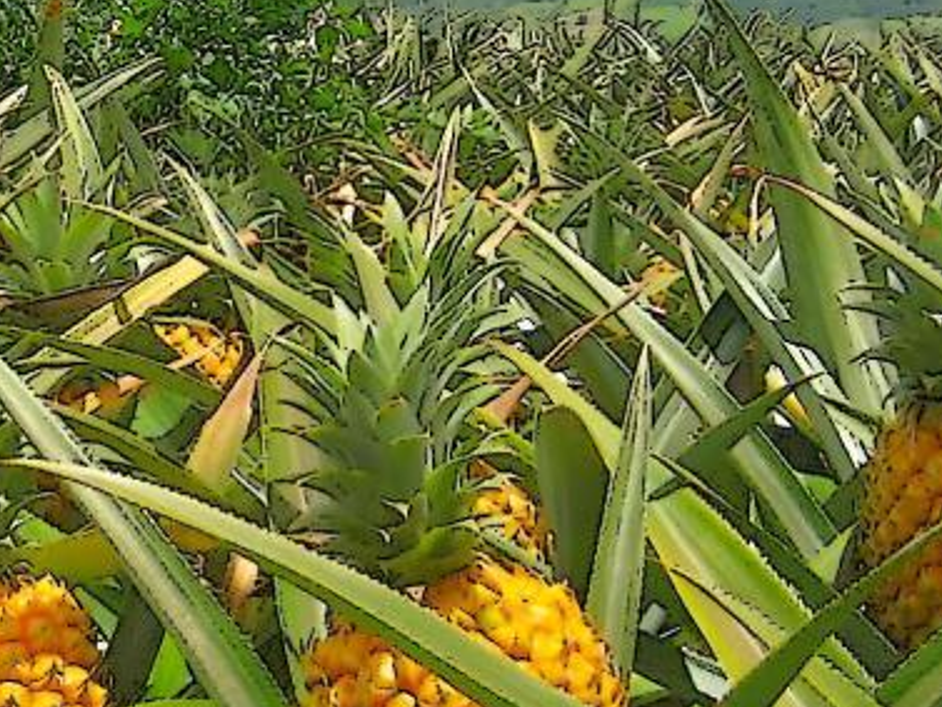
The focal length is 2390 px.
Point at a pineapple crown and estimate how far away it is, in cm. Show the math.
Position in the image: (401, 435)
Edge pixels: (396, 580), (411, 296)
Apparent span = √((411 − 396)² + (580 − 296)²) = 284 px
True span ≈ 13.8 cm
Depth = focal length × true span / apparent span = 2390 × 13.8 / 284 = 116.1 cm
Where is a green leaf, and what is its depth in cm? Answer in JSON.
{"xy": [163, 593], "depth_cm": 116.1}
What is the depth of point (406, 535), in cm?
115.8
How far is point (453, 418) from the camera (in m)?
1.159
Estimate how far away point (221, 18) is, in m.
1.233
